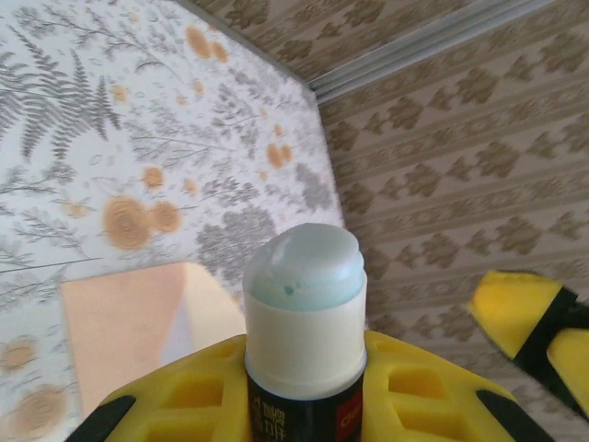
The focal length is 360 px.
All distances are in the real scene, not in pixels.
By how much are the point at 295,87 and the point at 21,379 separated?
59.9cm

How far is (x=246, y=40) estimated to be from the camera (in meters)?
0.57

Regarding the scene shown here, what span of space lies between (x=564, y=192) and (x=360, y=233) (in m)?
0.37

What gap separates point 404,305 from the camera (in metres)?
0.72

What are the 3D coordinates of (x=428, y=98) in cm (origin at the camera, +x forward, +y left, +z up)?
(69.8, -25.6, 24.2)

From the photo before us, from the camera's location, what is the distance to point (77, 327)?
0.810 feet

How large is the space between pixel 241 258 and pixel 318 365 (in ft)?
1.20

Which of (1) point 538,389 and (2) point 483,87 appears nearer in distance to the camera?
(1) point 538,389

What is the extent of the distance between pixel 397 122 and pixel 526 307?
57.0 centimetres

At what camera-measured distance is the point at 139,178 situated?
32.2cm

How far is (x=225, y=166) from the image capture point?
0.43 m

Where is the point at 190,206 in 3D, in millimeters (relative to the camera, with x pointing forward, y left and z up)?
(368, 110, 15)

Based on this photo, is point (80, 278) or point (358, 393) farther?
point (80, 278)

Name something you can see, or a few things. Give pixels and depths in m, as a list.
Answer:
- uncapped glue stick (304,304): 0.058 m

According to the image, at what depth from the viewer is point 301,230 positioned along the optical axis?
71 mm

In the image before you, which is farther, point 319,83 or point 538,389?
point 319,83

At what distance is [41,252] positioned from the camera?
239 mm

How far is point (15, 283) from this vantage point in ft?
0.73
